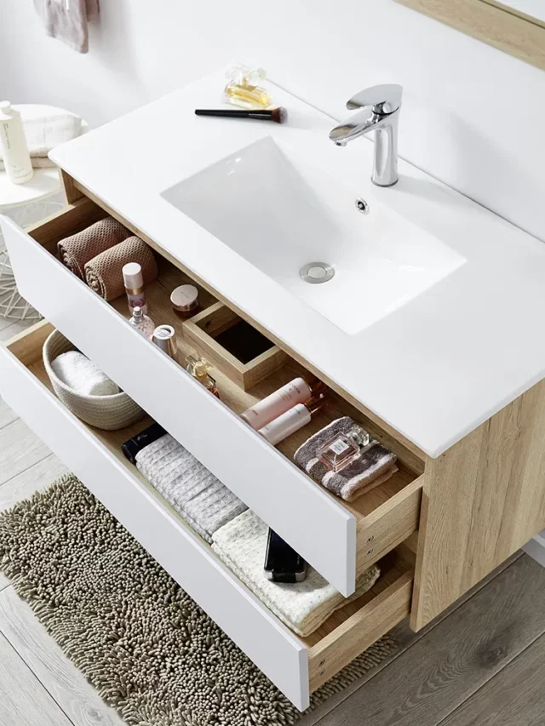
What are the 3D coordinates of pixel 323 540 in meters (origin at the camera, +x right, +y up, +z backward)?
(0.07, -0.25, -1.35)

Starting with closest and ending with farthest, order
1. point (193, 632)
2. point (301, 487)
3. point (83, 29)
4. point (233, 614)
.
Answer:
point (301, 487), point (233, 614), point (193, 632), point (83, 29)

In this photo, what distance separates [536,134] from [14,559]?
4.38 feet

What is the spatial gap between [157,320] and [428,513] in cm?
62

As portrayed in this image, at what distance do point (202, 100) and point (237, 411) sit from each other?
681 mm

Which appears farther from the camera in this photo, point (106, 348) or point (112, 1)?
point (112, 1)

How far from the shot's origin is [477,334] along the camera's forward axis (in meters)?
1.41

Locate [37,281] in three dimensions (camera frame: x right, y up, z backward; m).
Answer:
(-0.45, 0.16, -1.82)

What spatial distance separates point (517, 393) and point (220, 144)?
29.7 inches

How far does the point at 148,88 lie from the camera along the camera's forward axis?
7.42ft

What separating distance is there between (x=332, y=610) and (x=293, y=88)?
100 cm

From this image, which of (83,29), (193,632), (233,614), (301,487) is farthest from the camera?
(83,29)

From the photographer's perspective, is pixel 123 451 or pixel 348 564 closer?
pixel 348 564

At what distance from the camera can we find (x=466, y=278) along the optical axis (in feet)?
4.90

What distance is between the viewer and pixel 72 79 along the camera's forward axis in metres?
2.53

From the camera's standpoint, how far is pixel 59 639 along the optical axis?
1.88 metres

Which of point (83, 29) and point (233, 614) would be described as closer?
point (233, 614)

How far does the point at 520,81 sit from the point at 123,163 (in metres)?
0.72

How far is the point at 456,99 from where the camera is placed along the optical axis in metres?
1.55

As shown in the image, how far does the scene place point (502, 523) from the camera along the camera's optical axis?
1.64 metres

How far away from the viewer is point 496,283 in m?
1.48

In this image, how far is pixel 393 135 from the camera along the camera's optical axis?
158cm

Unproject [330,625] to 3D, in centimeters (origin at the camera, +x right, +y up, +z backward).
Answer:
(9, -41, -150)
